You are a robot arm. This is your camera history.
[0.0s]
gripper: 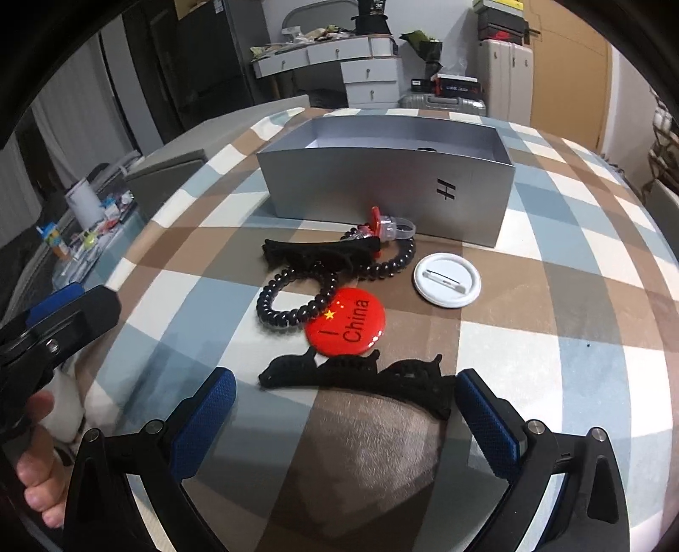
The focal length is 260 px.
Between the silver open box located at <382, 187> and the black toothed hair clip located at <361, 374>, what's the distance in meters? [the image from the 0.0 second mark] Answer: 0.118 metres
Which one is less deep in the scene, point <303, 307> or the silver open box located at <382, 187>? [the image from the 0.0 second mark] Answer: point <303, 307>
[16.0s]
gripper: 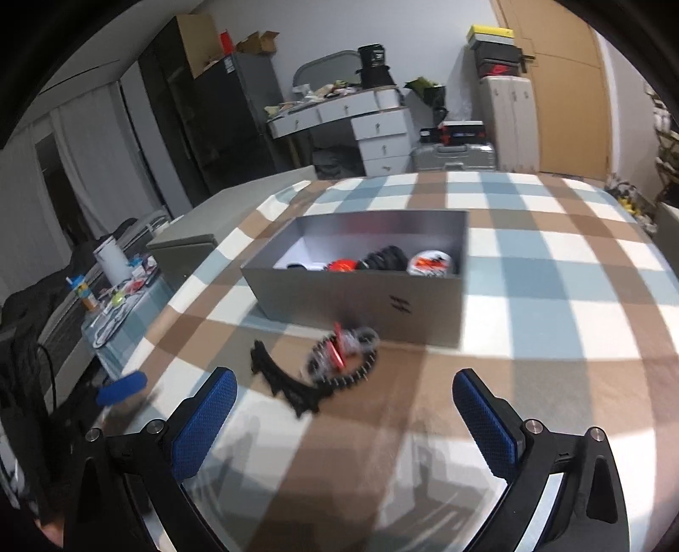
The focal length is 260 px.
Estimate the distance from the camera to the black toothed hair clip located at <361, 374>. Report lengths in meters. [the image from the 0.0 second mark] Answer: 0.116 metres
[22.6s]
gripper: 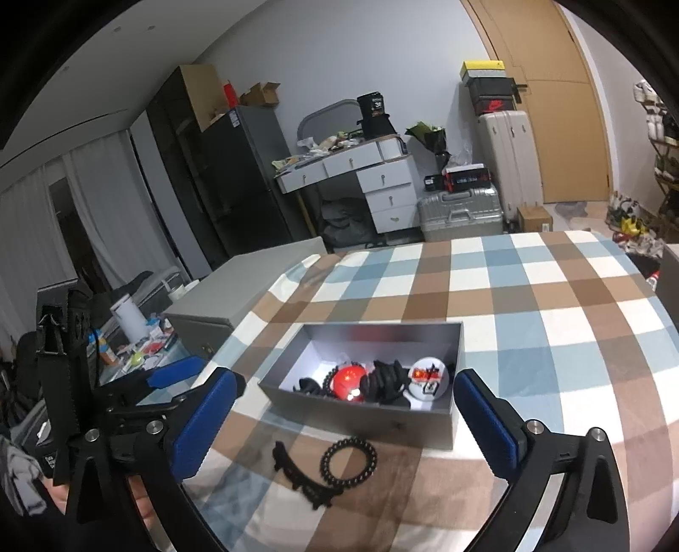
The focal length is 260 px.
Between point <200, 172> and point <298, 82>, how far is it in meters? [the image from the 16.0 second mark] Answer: 1.279 metres
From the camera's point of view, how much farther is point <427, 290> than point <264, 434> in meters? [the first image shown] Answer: 0.036 metres
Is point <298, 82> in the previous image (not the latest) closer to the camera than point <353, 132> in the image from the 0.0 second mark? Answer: nope
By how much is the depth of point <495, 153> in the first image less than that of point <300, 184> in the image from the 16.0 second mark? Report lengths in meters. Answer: 0.404 metres
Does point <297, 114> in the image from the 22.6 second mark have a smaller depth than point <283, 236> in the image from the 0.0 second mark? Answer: nope
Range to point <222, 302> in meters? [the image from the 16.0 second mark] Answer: 0.306 metres
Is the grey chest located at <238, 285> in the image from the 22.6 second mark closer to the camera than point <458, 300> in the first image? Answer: nope
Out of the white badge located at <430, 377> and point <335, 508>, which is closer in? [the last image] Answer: point <335, 508>
